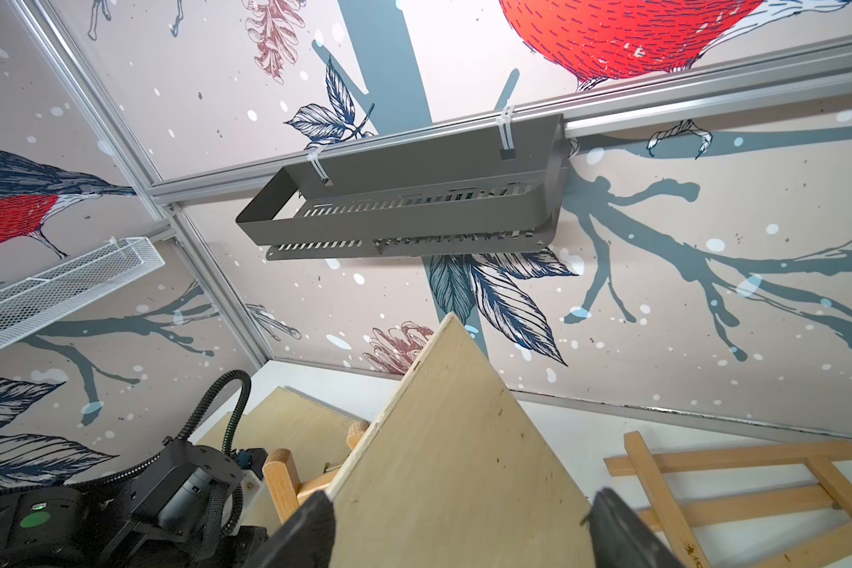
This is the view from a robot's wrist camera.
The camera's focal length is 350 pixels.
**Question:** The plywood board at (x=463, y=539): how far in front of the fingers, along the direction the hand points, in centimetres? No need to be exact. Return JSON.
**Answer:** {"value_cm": 8}

